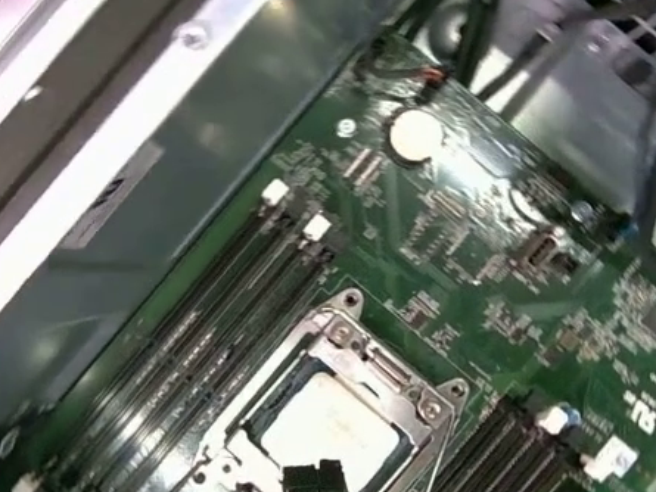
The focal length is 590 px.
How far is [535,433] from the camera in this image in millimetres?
227

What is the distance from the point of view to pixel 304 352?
22.9 cm

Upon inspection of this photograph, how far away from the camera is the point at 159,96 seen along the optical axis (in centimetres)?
8.6

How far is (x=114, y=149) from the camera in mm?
86

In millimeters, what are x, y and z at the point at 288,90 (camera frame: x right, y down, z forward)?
(-14, -52, 199)

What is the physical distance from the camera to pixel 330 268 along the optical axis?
9.32 inches

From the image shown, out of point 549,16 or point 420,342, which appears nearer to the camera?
point 420,342

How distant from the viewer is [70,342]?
7.29 inches

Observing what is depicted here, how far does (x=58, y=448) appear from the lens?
22.4cm

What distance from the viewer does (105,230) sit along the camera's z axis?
0.451 feet

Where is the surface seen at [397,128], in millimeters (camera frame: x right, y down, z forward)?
(27, -46, 236)

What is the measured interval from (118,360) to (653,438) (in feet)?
0.71

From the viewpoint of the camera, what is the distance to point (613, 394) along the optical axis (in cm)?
24.2

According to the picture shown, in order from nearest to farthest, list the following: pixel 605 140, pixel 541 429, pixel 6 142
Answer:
pixel 6 142 < pixel 541 429 < pixel 605 140

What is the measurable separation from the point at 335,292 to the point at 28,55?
0.574ft

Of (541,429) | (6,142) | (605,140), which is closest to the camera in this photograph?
(6,142)

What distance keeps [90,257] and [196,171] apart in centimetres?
4.5

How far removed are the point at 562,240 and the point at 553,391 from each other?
0.06 meters

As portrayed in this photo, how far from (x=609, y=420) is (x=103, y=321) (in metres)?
0.20

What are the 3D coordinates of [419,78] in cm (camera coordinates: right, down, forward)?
(3.6, -6.7, 24.1)

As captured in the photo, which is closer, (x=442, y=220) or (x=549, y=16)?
(x=442, y=220)

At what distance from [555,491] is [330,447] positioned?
3.43 inches

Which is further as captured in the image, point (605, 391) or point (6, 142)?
point (605, 391)
